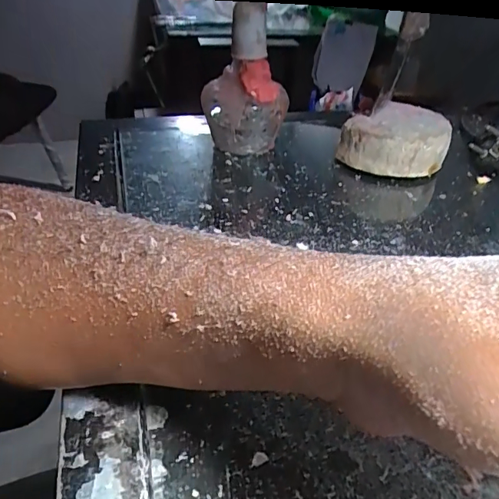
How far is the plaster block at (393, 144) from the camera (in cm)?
40.0
